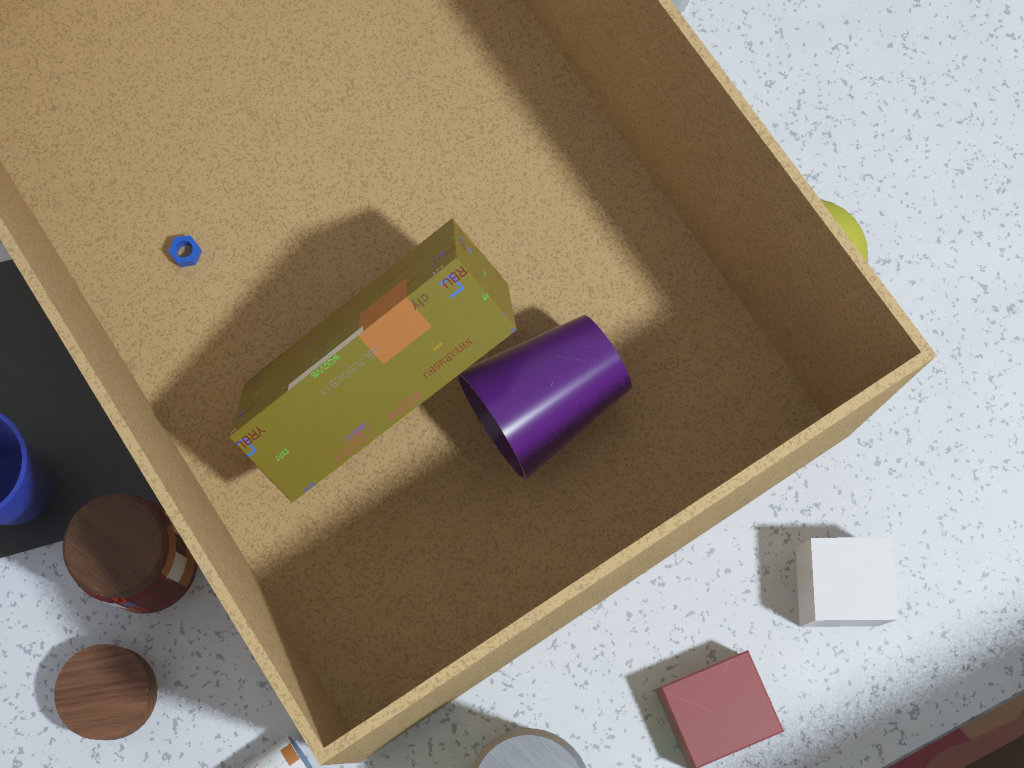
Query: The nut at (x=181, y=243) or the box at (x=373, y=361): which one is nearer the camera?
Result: box
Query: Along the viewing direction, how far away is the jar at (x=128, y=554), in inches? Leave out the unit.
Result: 36.1
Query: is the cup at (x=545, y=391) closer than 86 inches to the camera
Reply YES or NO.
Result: YES
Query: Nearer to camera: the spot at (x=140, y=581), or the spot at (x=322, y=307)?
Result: spot at (x=140, y=581)
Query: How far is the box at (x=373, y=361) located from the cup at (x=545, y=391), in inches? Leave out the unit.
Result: 4.6
